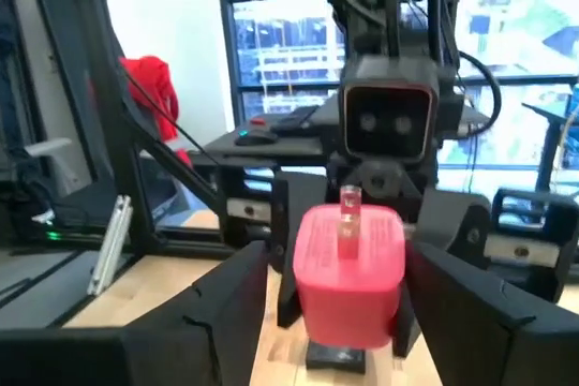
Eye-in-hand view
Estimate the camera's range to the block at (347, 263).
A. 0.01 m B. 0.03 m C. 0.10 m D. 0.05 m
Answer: C
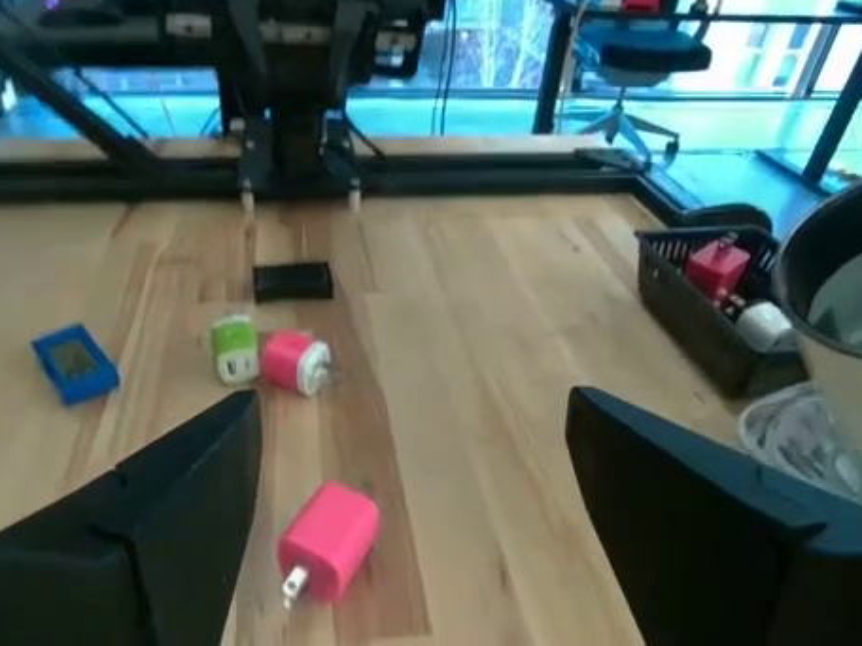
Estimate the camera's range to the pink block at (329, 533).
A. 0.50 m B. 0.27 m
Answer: B
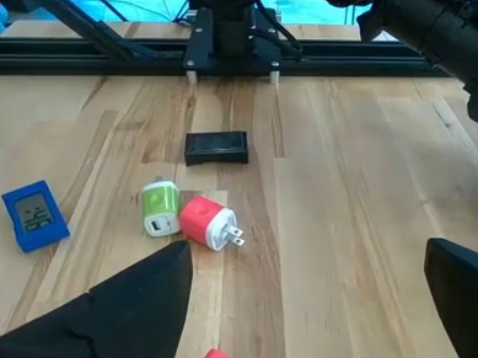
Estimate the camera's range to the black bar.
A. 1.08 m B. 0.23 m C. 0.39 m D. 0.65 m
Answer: C
